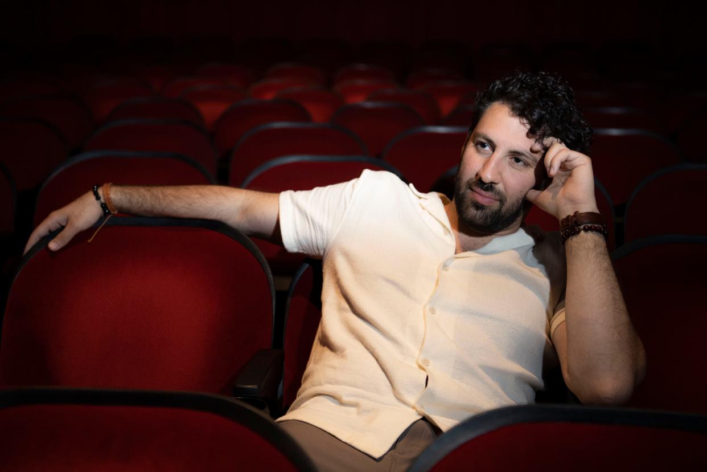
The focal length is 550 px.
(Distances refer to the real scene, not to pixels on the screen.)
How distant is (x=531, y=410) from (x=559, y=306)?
57cm

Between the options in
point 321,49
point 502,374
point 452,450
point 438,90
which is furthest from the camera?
point 321,49

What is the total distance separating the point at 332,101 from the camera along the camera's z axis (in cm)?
364

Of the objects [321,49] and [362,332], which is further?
[321,49]

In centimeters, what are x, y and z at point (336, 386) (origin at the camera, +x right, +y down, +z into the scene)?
(-3, 31, 114)

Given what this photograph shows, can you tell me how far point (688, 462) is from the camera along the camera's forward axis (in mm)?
680

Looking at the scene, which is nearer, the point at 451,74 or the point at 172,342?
the point at 172,342

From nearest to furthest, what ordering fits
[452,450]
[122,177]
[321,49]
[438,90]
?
[452,450]
[122,177]
[438,90]
[321,49]

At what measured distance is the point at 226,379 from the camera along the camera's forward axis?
4.12 feet

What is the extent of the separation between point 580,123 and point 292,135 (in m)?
1.33

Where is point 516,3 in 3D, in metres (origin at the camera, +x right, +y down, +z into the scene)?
(2.44, -3.48, 8.25)

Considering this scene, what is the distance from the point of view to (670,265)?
122 centimetres

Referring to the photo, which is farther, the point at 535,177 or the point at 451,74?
the point at 451,74

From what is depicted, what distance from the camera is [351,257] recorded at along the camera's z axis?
126cm

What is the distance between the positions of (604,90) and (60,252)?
13.8ft

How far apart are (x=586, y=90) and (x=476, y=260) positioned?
3.43 metres

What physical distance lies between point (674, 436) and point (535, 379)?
1.56 ft

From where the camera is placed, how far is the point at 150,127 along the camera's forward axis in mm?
2426

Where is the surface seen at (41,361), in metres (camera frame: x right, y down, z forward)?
(-0.68, 0.27, 1.21)

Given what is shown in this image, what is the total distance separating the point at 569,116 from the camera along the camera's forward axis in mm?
1313

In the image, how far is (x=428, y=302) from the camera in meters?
1.19

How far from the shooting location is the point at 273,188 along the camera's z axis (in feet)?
5.77

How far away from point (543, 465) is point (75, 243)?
107cm
